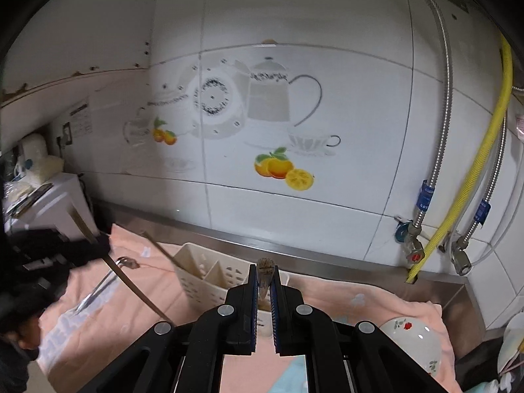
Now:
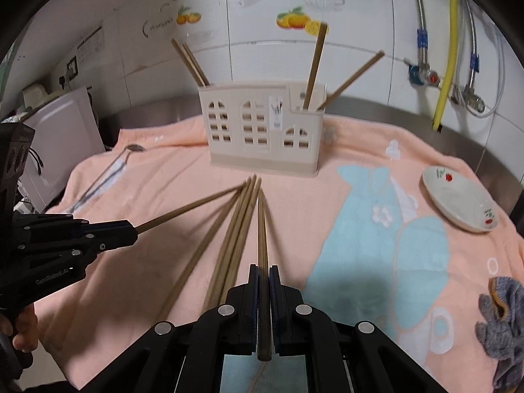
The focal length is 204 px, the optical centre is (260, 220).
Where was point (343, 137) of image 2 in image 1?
[309, 291]
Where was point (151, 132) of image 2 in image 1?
[140, 239]
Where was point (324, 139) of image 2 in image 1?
hidden
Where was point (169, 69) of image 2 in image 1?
[151, 186]
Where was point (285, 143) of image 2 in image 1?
hidden
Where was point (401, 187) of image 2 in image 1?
hidden
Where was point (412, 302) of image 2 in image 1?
out of view
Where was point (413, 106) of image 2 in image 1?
[392, 259]
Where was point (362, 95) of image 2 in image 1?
[337, 251]
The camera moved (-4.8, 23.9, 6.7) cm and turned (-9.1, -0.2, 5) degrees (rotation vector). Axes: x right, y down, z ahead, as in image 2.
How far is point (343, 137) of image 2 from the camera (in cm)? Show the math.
In image 1: (309, 291)
Lens distortion: too large to triangulate
Estimated depth: about 35.6 cm
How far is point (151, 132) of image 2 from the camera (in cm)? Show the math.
In image 1: (140, 239)
Lens distortion: too large to triangulate
Estimated depth: about 45.0 cm
